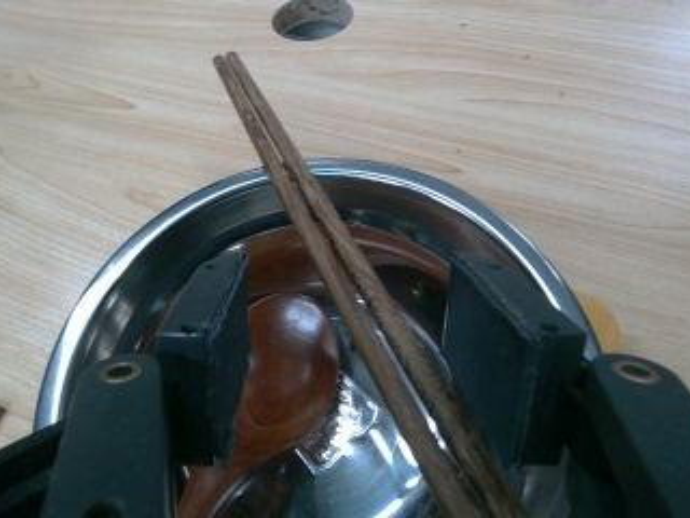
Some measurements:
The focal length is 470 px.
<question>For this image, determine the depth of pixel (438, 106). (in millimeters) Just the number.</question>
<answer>233</answer>
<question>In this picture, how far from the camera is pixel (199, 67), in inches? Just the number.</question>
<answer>10.3</answer>
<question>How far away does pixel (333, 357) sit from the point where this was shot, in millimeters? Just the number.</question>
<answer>149</answer>
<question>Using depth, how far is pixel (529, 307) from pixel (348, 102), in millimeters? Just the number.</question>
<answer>185</answer>
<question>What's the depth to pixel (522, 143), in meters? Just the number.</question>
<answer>0.217</answer>
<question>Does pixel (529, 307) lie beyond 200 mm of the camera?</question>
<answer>No.</answer>
